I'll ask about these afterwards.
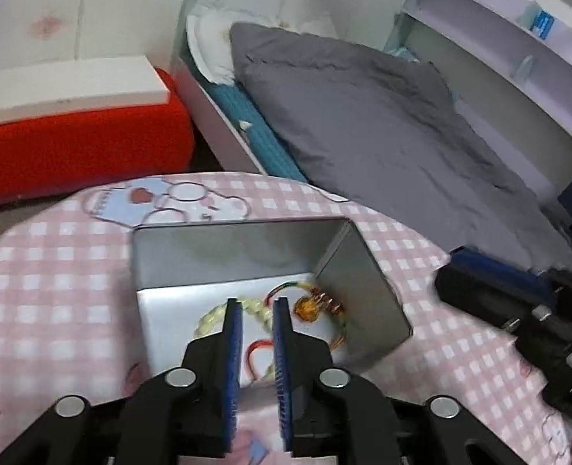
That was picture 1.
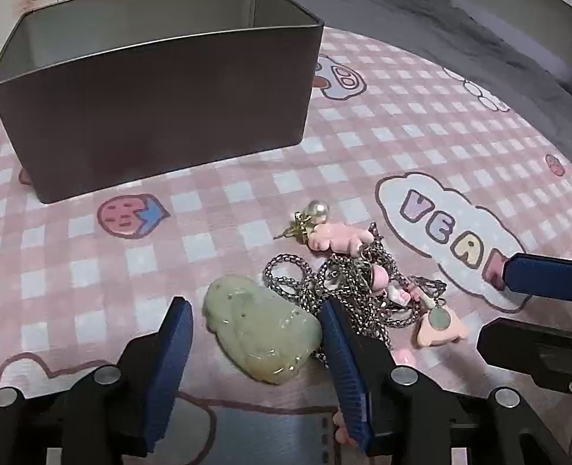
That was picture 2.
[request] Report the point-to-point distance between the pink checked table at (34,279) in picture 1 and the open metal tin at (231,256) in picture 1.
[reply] Looks like 13.6 cm.
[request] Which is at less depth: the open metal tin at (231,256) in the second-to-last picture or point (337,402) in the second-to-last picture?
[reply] Should be point (337,402) in the second-to-last picture.
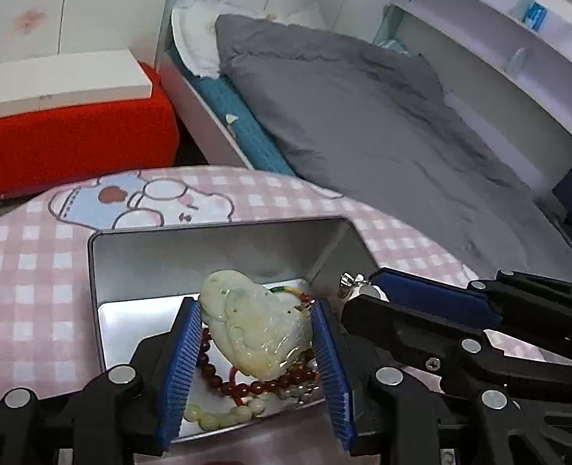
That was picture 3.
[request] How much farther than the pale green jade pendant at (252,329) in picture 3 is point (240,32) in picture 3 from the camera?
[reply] 87.5 cm.
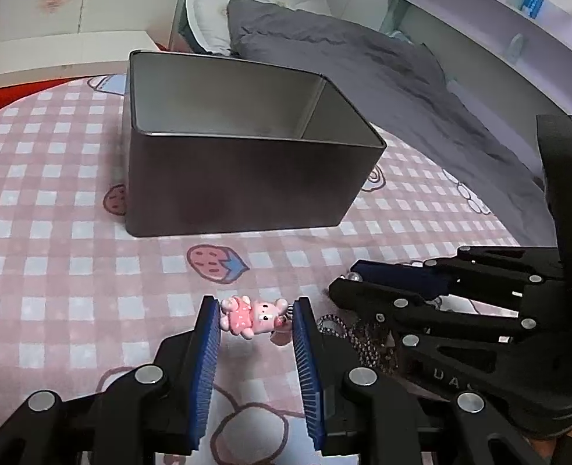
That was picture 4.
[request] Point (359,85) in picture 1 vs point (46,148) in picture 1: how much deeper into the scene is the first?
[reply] Roughly 32.1 cm.
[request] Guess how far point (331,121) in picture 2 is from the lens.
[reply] It's roughly 20.4 cm from the lens.
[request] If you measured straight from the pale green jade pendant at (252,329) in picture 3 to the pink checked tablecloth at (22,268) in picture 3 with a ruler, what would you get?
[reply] About 16.0 cm.
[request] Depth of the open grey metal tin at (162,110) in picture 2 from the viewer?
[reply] That's 13.5 cm.
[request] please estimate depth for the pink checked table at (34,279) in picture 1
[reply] It's about 19.5 cm away.
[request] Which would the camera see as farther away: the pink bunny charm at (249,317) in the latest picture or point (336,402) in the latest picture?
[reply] The pink bunny charm at (249,317) in the latest picture, it's more distant.
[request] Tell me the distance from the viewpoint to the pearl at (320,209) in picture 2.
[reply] The camera is 15.2 cm from the pearl at (320,209) in picture 2.
